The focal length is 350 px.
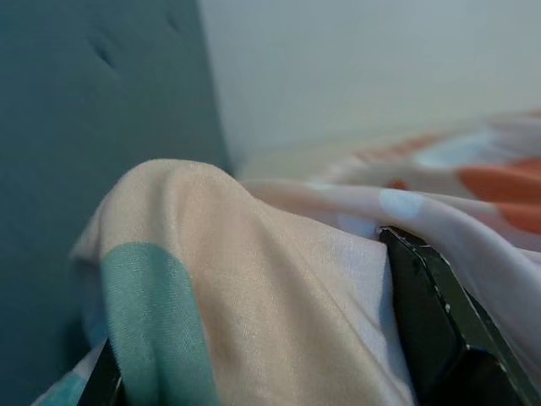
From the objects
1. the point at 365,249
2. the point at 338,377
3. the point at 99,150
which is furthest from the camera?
the point at 99,150

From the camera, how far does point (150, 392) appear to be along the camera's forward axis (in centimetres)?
6.1

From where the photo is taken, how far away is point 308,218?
95mm

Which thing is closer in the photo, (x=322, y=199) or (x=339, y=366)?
(x=339, y=366)

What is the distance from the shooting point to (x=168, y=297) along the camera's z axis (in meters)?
0.064

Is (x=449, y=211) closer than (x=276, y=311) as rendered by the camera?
No

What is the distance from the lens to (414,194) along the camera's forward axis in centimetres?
10.9

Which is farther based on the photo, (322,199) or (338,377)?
(322,199)

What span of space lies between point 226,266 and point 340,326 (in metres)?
0.026

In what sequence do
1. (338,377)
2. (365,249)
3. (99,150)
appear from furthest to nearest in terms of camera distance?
(99,150) > (365,249) > (338,377)

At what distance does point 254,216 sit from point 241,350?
0.032 m

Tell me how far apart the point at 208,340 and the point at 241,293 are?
0.011 metres

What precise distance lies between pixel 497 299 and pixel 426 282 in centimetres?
2.2

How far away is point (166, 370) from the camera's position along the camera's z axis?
0.061 m

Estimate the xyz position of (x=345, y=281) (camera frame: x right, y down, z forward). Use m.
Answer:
(0.019, 0.021, 0.090)

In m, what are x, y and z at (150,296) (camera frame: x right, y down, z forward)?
(-0.023, 0.018, 0.065)

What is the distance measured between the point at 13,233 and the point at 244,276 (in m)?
0.125

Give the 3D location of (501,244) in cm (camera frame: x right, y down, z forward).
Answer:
(5.9, 1.1, 8.9)

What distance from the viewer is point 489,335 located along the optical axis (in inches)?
2.53

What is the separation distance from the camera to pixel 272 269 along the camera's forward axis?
7.6 cm

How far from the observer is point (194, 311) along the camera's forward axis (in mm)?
64

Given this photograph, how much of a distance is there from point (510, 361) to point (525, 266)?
0.033 m

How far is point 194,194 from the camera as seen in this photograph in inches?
3.33
